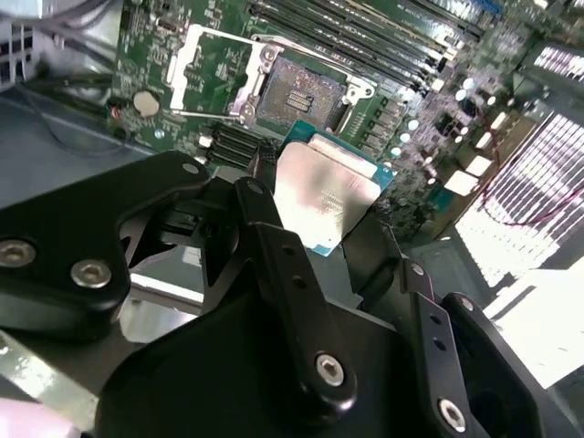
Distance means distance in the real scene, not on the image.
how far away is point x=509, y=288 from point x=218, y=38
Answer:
about 26.5 cm
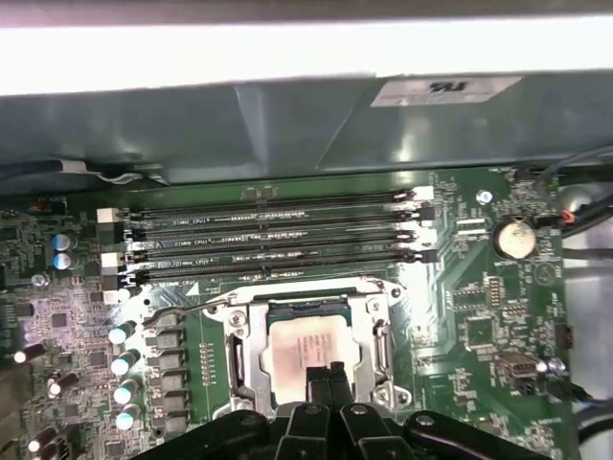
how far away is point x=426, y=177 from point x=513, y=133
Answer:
about 6.3 cm
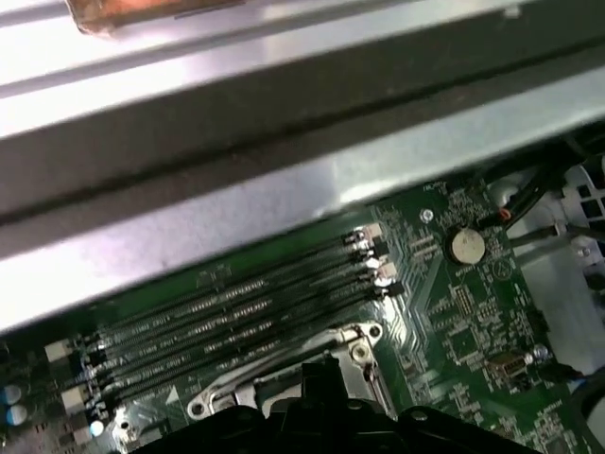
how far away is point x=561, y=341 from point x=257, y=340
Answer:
about 19.0 cm
